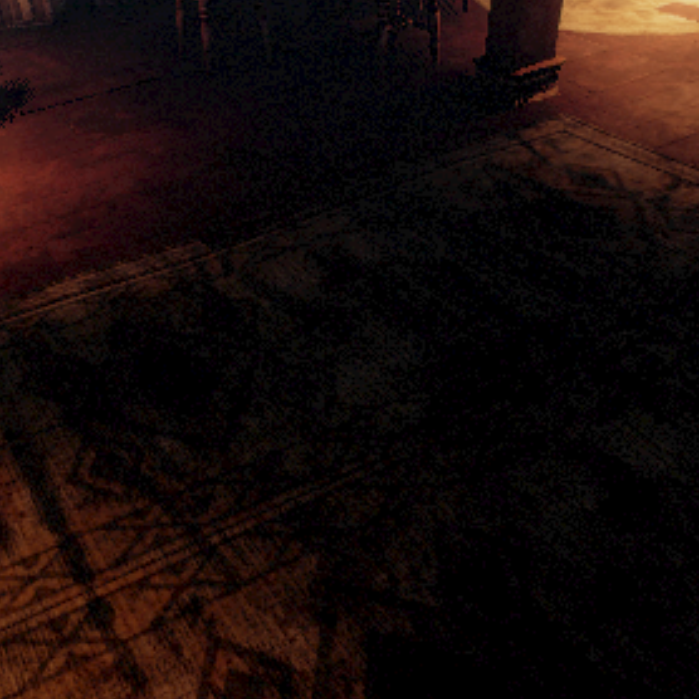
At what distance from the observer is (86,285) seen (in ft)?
11.5

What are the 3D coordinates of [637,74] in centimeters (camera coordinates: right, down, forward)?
(171, -165, 540)

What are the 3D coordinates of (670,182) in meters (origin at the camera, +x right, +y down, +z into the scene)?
(1.48, -0.76, 4.14)

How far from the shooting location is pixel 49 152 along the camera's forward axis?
15.5ft

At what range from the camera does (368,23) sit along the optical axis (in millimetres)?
6306

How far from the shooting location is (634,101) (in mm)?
5049

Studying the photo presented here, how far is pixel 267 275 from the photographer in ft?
11.5

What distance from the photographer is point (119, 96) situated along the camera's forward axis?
542 cm

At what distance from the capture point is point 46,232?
3943 mm

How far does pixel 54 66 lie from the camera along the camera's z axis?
5970 millimetres

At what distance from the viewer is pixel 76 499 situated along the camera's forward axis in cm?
245

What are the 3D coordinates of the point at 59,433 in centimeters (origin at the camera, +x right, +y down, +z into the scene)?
(-103, 30, 270)
